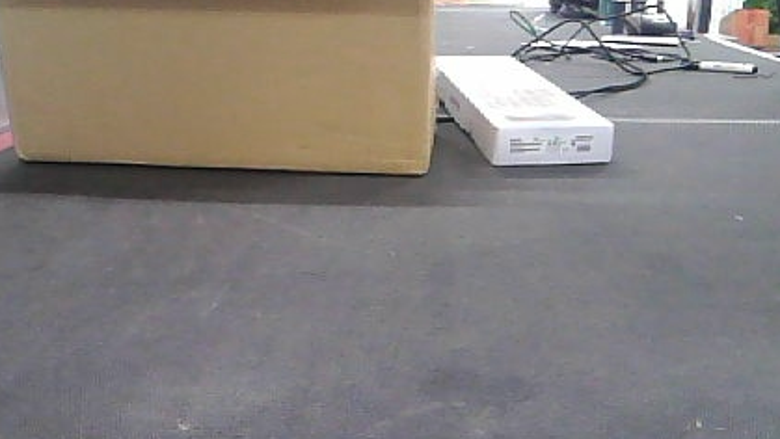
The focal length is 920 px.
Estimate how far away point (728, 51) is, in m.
2.079
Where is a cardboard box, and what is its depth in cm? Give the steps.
Pixel: (175, 47)
Endpoints: (0, 44), (432, 53)
Span in pixels = sqrt((432 - 0)^2 + (53 - 44)^2) = 432 px
Actual span ≈ 45.0 cm
Depth = focal length * actual span / span in pixels = 920 * 45.0 / 432 = 95.8 cm
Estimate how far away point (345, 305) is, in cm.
66.1
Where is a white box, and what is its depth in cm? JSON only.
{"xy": [518, 118], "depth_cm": 108.4}
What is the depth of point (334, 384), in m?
0.547
